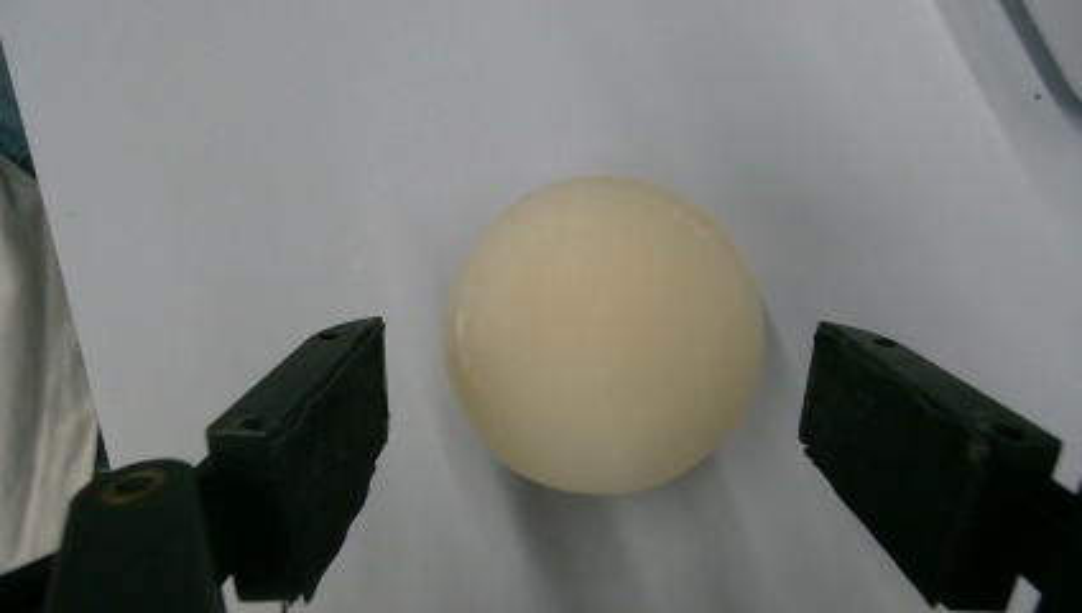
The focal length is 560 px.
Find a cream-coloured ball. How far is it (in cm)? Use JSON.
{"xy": [603, 325], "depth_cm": 10.6}
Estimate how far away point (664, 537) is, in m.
0.136
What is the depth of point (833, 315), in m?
0.142
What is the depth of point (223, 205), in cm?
15.7
